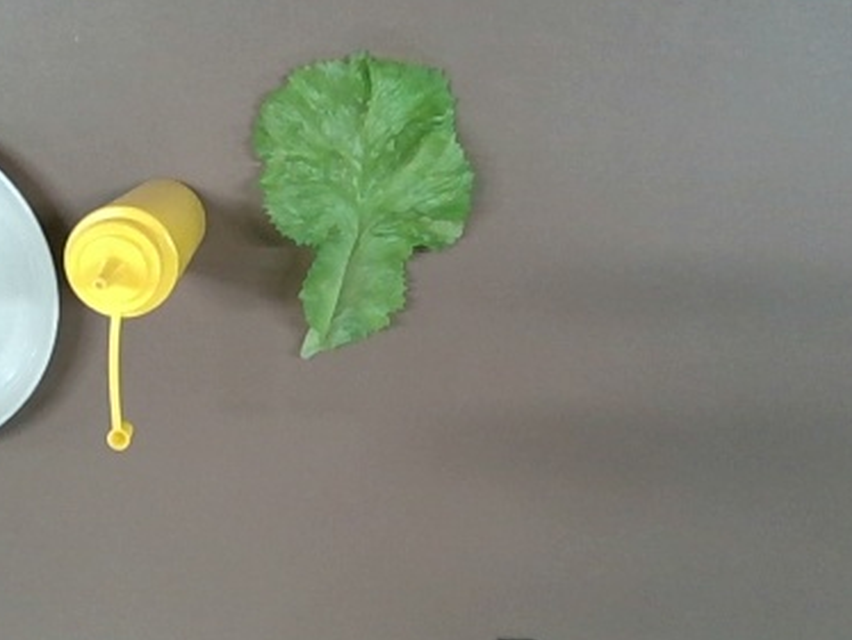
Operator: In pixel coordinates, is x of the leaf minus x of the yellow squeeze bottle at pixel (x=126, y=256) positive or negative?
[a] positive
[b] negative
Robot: [a]
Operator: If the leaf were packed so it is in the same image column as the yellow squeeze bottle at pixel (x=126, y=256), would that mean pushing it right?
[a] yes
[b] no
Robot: [b]
